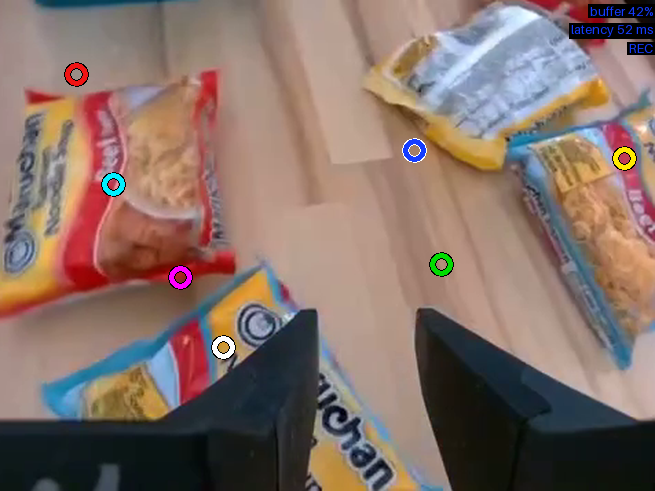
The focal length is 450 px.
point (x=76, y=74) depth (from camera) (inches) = 11.8
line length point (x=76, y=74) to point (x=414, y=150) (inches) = 9.2
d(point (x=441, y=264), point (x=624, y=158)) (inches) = 4.7
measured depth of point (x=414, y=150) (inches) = 11.7
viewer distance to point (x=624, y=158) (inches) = 9.8
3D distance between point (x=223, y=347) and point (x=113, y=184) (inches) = 3.7
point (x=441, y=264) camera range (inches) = 10.3
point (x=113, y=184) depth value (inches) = 8.4
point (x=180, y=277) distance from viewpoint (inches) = 8.4
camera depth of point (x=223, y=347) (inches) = 7.6
